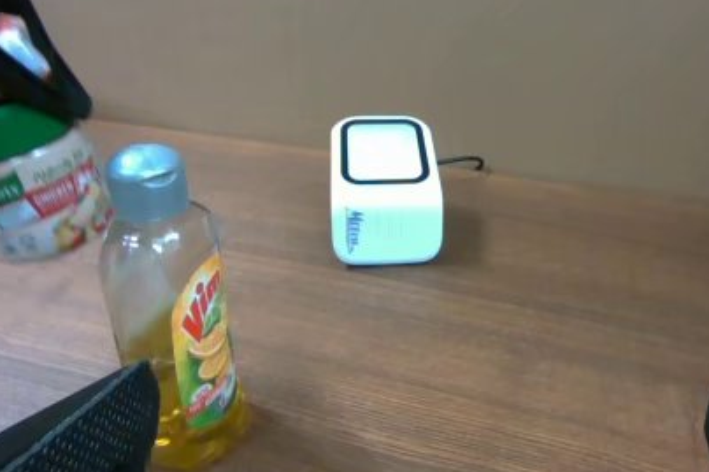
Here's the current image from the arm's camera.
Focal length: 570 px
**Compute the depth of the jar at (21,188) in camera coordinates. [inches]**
Around 10.4 inches.

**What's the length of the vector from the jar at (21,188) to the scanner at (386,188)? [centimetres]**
Approximately 24.5 centimetres.

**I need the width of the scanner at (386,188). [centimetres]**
That'd be about 8.9 centimetres.

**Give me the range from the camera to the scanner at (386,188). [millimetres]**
About 453 millimetres from the camera.

